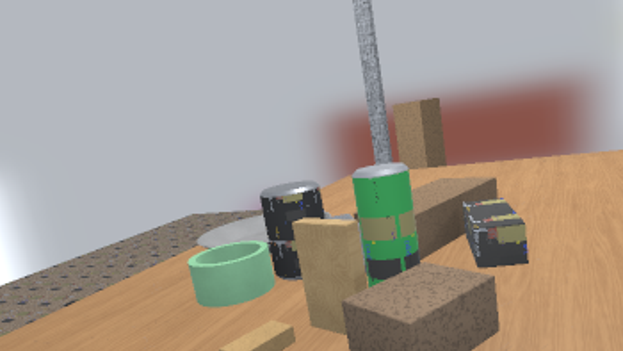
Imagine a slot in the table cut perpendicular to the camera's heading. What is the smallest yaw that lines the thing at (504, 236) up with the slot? 78°
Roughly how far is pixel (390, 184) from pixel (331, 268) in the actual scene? 90 millimetres
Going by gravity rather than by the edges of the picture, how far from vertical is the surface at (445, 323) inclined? 0°
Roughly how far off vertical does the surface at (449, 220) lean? 0°
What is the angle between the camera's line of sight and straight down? 83°
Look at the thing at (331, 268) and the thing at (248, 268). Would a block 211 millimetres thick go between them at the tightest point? No
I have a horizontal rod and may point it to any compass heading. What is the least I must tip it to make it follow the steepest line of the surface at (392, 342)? 90°
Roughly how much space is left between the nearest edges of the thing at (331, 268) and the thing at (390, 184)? 36 millimetres
